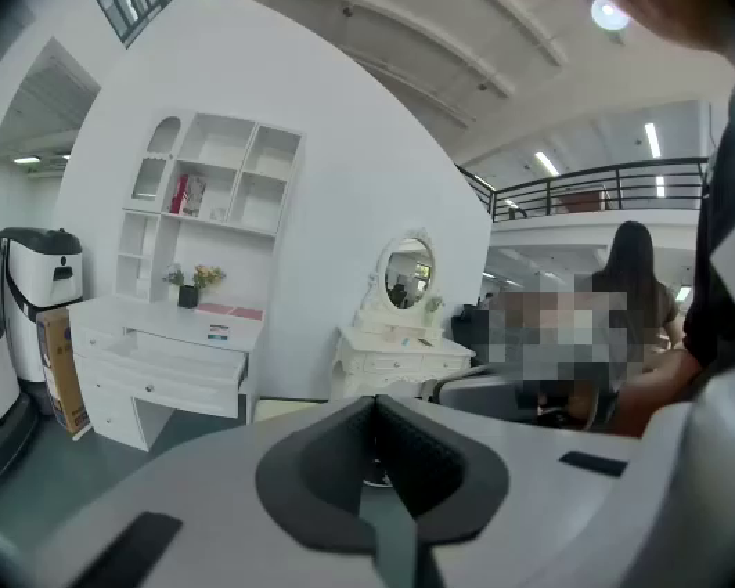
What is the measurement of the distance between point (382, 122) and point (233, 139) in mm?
1142

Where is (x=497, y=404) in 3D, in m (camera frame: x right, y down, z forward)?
(0.092, 0.078, 0.121)

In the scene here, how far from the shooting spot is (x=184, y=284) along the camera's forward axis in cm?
114.8

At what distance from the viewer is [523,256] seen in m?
4.294

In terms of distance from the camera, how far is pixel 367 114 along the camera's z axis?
54.38 inches

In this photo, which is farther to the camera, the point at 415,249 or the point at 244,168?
the point at 415,249

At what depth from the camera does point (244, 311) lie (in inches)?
48.29

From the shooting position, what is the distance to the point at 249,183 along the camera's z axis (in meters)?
1.152

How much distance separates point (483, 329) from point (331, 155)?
2.011 metres

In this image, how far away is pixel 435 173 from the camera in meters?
1.671

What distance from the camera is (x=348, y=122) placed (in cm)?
134.1

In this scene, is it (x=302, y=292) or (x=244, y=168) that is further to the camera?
(x=302, y=292)

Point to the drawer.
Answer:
[175, 367]

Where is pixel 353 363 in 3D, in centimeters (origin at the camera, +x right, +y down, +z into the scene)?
(-8.1, 39.6, 115.5)

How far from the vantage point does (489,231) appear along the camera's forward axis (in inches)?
78.67

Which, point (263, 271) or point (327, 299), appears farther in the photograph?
point (327, 299)

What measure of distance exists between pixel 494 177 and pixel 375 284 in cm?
505.5

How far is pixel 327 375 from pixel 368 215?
1.285 metres
